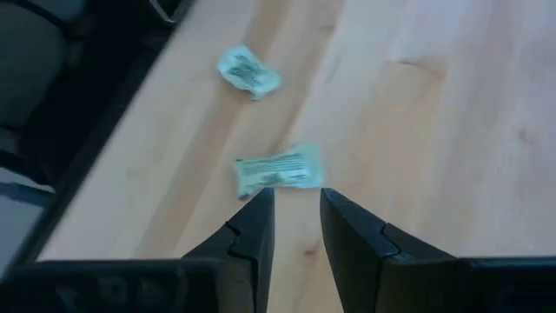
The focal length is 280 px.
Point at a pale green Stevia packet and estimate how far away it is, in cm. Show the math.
Position in the image: (290, 169)
Endpoints: (238, 178), (320, 164)
Span in pixels = √((320 − 238)² + (178 − 164)²) = 83 px
Physical span ≈ 5.6 cm
Depth = focal length × physical span ÷ span in pixels = 280 × 5.6 ÷ 83 = 18.9 cm
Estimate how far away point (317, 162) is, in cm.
18.9
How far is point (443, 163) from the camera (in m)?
0.180
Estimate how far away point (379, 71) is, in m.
0.210
